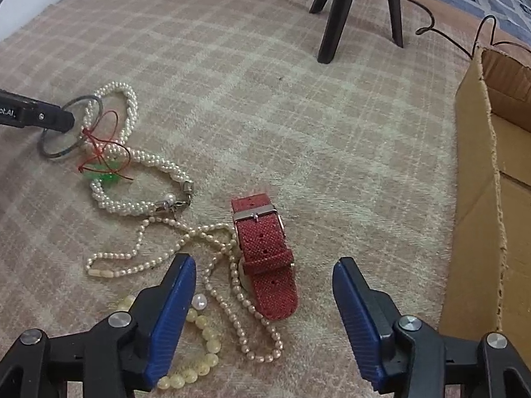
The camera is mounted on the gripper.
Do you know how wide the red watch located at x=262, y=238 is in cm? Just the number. 2.0
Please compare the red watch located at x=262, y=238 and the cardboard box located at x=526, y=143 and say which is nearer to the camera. red watch
